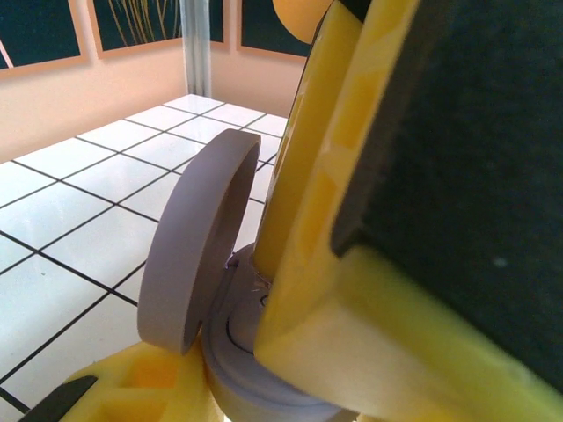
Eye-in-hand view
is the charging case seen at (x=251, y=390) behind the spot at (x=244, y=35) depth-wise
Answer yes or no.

no

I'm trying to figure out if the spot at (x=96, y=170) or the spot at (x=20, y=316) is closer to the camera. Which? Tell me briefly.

The spot at (x=20, y=316) is nearer the lens.

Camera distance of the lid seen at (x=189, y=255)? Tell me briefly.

Around 5.4 cm.

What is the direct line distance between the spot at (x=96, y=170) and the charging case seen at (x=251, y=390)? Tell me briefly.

My estimate is 49.5 cm.

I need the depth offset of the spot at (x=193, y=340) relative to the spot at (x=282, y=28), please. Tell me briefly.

Roughly -61.0 cm.

